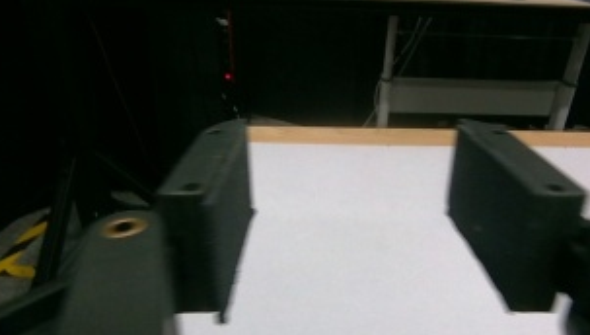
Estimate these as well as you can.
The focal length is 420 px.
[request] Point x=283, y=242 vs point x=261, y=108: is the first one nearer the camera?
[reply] Yes.
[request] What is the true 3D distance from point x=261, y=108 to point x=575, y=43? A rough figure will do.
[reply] 1.5 meters
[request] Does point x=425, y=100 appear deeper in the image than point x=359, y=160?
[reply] Yes.
